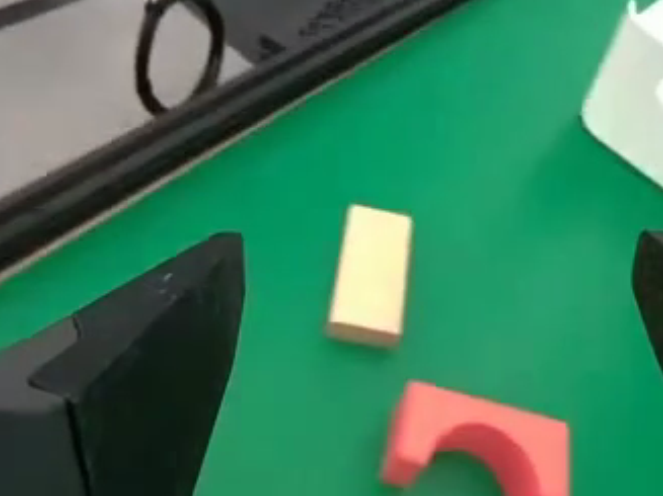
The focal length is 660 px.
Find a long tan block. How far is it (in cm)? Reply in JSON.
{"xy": [367, 302], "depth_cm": 27.4}
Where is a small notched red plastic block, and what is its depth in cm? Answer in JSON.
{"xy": [445, 422], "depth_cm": 23.1}
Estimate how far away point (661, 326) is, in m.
0.10
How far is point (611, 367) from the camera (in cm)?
29.2
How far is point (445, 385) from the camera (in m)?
0.27
